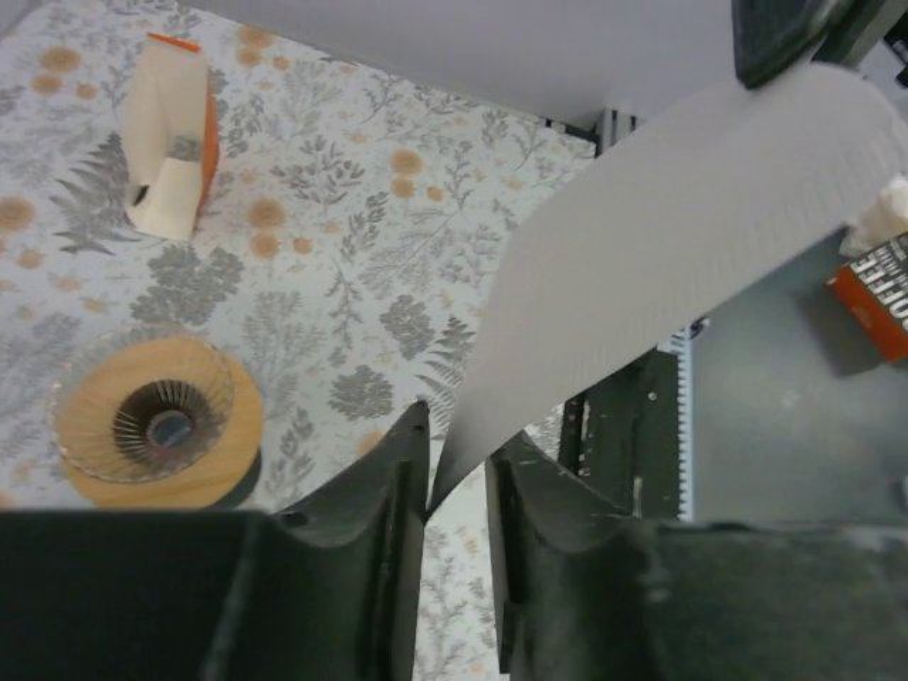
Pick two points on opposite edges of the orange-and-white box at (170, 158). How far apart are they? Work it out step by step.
Actual size: about 18.6 cm
Edges: (170, 39), (170, 239)
Apparent size = 239 - 39 = 200 px
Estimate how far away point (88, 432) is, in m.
0.346
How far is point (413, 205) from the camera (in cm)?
65.7
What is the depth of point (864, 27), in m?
0.089
